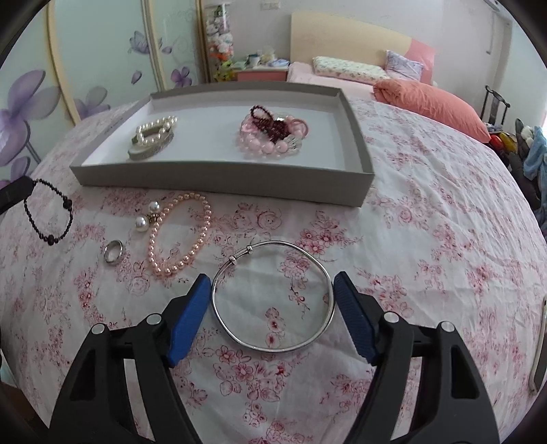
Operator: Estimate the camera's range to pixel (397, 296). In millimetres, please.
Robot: ~114 millimetres
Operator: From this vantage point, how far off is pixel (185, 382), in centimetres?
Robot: ~8.5 centimetres
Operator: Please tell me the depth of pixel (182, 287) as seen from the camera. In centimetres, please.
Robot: ~12.1 centimetres
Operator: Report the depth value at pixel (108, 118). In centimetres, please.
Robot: ~33.2 centimetres
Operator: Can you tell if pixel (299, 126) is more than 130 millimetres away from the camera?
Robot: Yes
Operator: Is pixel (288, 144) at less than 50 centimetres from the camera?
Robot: Yes
